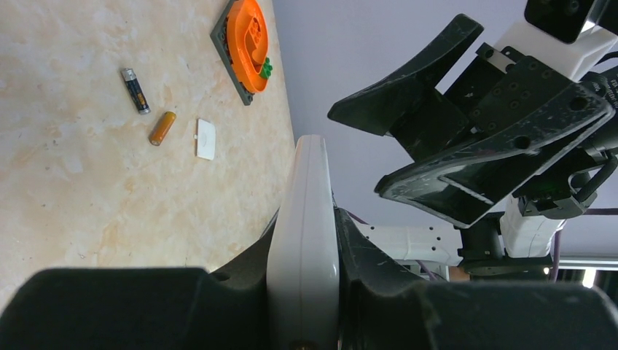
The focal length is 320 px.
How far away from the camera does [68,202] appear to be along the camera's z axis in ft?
0.76

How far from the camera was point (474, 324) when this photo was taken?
3.2 centimetres

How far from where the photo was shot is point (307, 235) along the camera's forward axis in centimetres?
7.5

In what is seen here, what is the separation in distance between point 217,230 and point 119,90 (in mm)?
219

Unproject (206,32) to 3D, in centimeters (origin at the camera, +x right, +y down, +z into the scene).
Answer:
(-14.6, -19.3, 42.4)

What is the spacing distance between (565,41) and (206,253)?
0.41 meters

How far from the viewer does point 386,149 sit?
2.683ft

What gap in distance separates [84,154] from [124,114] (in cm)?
5.5

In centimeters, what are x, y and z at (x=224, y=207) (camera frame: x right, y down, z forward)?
(-12.9, 4.7, 45.6)

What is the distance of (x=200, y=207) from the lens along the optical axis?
396 millimetres

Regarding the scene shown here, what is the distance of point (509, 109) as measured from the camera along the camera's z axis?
0.654ft

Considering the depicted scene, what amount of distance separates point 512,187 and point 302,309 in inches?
6.80

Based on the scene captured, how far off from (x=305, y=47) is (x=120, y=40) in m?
0.53

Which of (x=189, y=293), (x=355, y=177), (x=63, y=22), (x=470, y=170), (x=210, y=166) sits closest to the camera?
(x=189, y=293)

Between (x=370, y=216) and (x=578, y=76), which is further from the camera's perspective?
(x=370, y=216)

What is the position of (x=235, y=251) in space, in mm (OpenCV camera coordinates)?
(-119, 116, 479)

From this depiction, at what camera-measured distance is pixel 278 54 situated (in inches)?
27.89

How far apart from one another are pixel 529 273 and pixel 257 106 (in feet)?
1.72

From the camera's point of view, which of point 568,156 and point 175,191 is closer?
point 568,156

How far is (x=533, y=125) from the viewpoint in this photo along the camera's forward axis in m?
0.17

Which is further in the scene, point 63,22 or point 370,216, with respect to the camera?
point 370,216

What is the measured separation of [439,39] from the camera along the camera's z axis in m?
0.23

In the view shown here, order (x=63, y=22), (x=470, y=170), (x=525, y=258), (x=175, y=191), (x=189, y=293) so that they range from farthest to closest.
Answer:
(x=525, y=258) > (x=175, y=191) > (x=63, y=22) > (x=470, y=170) > (x=189, y=293)
